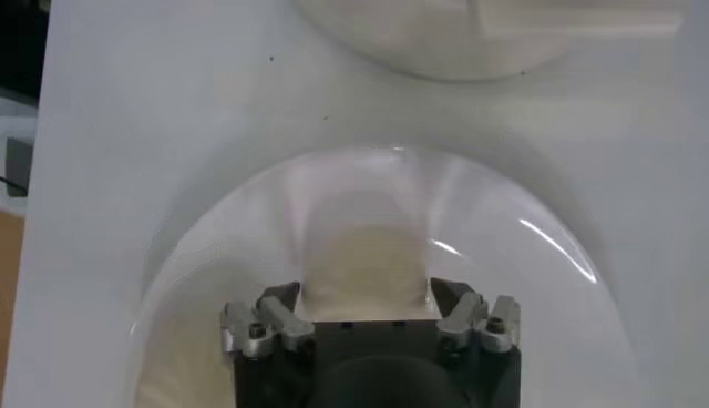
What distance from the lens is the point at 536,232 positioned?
9.60 inches

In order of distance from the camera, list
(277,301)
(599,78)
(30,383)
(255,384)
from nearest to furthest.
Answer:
1. (255,384)
2. (277,301)
3. (30,383)
4. (599,78)

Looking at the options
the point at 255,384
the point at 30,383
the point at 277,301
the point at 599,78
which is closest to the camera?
the point at 255,384

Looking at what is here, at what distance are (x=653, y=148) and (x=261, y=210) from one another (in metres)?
0.295

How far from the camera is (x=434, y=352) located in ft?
0.468

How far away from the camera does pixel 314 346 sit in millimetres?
147

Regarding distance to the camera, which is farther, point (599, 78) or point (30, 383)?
point (599, 78)

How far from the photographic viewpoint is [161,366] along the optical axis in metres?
0.220

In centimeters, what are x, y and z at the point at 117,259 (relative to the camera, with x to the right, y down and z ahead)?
(-16.4, 3.4, 24.9)

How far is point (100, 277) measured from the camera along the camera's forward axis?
24.7 centimetres

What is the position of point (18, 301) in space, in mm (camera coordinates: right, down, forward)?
(-227, 61, 242)

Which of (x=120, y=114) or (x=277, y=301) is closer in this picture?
(x=277, y=301)

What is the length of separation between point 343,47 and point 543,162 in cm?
17.2

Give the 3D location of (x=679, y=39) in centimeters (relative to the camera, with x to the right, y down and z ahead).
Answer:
(25.7, -13.6, 28.8)

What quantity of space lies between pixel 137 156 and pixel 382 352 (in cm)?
22.2

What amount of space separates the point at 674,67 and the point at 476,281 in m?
0.235

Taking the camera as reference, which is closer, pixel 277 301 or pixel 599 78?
pixel 277 301

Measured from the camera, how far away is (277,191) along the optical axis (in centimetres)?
23.4

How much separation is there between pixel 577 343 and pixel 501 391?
0.153 meters

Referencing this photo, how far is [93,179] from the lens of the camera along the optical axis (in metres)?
0.254

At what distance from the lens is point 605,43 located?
11.20 inches

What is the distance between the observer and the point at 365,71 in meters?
0.272

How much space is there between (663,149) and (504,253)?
6.18 inches
